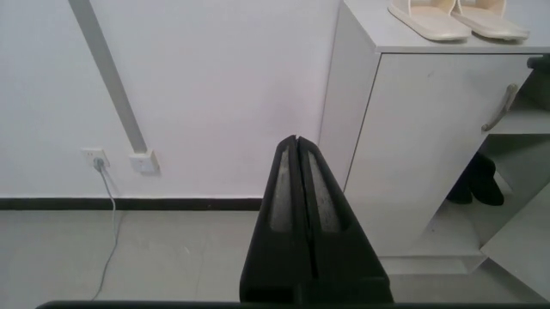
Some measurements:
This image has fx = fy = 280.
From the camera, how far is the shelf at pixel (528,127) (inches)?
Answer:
The camera is 25.8 in from the shelf at pixel (528,127).
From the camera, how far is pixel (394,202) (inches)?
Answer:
The camera is 28.7 in from pixel (394,202).
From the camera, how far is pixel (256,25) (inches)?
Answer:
The camera is 28.5 in from pixel (256,25).
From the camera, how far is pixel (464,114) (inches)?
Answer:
The camera is 21.4 in from pixel (464,114).
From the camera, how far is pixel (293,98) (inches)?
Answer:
The camera is 34.2 in from pixel (293,98).
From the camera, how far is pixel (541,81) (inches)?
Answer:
The camera is 29.5 in from pixel (541,81).
